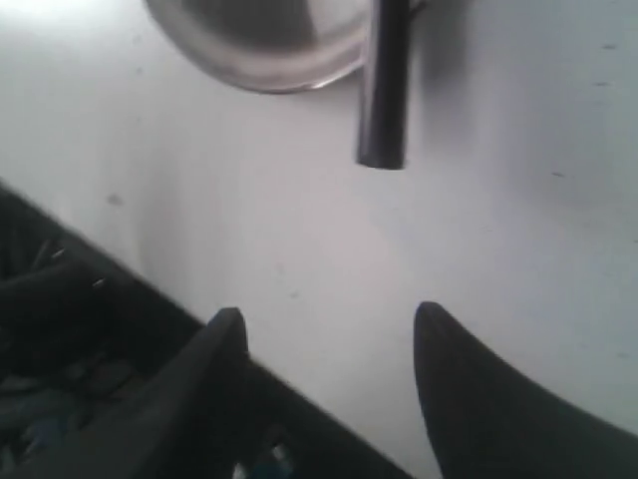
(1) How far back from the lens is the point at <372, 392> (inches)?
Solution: Measured from the camera, the point at <372, 392> is 11.9 inches away.
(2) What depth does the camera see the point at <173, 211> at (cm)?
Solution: From where the picture was taken, the point at <173, 211> is about 37.8 centimeters away.
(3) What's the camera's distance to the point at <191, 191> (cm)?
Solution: The camera is separated from the point at <191, 191> by 35.9 centimeters.
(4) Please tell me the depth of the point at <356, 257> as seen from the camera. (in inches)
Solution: The z-distance from the camera to the point at <356, 257> is 11.2 inches.
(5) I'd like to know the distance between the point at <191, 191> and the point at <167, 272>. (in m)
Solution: The real-world distance between the point at <191, 191> and the point at <167, 272> is approximately 0.085 meters.
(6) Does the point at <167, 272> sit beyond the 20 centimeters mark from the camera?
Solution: yep
